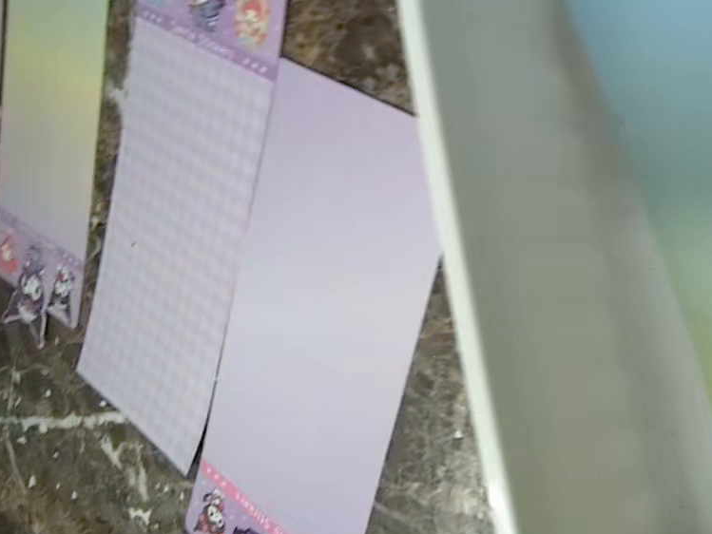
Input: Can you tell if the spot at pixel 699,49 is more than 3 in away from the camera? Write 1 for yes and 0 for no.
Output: 1
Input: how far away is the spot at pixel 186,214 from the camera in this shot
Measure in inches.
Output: Around 12.4 in
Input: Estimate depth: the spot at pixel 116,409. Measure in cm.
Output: Around 36.6 cm
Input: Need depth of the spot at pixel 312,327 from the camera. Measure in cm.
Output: Around 26.6 cm
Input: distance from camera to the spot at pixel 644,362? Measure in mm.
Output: Around 162 mm
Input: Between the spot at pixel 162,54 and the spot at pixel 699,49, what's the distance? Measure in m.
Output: Around 0.244 m
